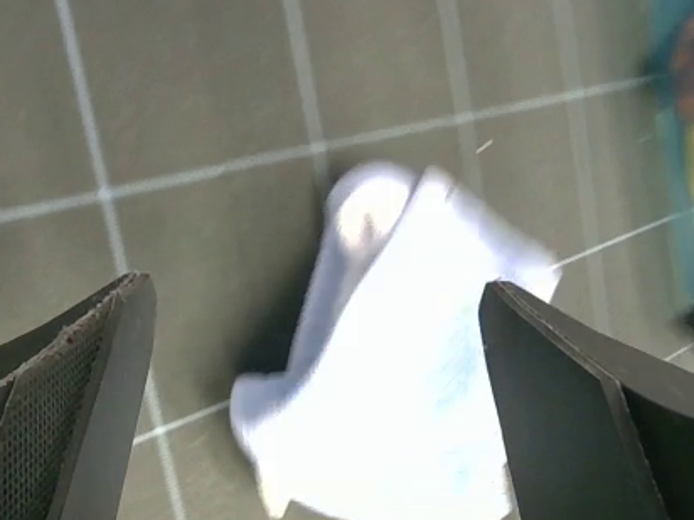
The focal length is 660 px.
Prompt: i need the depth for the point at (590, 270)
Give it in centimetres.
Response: 46.4 cm

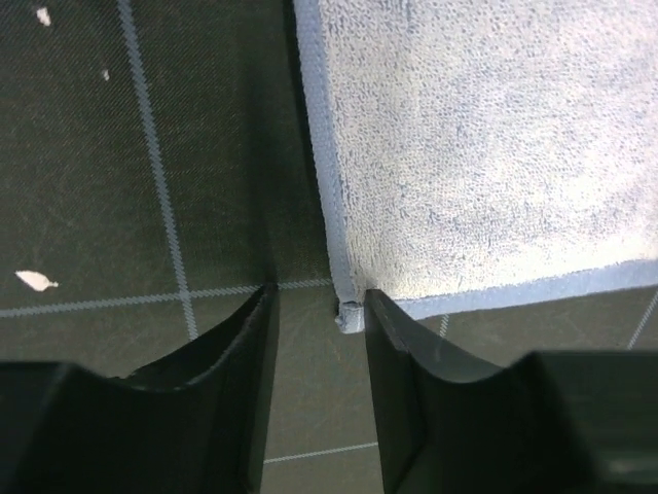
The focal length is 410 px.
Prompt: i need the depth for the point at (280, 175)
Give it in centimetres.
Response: 12.9 cm

